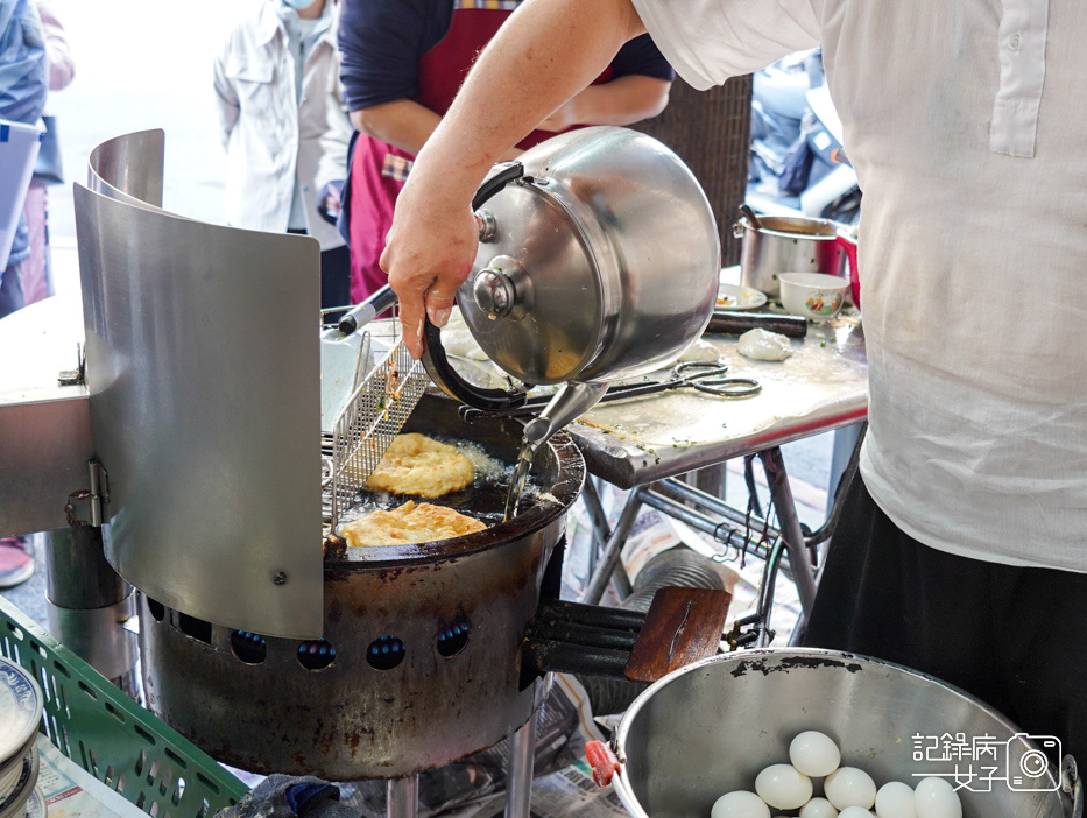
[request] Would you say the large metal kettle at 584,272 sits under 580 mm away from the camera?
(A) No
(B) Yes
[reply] (A)
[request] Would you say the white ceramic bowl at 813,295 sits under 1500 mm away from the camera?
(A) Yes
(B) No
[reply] (B)
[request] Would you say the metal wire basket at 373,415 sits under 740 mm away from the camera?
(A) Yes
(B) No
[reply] (B)
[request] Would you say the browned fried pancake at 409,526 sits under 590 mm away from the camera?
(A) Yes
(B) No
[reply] (B)
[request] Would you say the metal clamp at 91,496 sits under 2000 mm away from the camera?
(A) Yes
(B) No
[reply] (A)
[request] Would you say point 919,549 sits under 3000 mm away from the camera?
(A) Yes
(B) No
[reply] (A)
